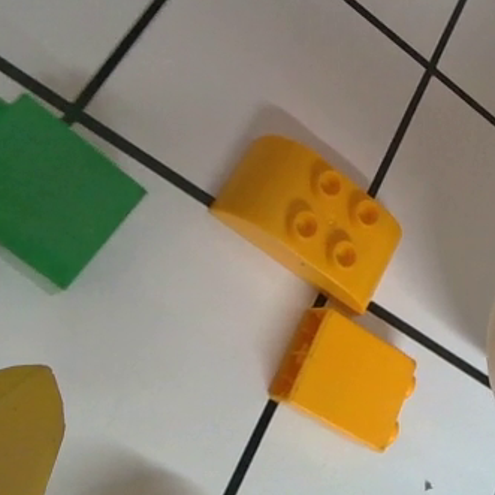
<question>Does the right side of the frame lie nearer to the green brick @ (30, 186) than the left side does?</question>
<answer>no</answer>
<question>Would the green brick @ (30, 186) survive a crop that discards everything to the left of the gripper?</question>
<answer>no</answer>
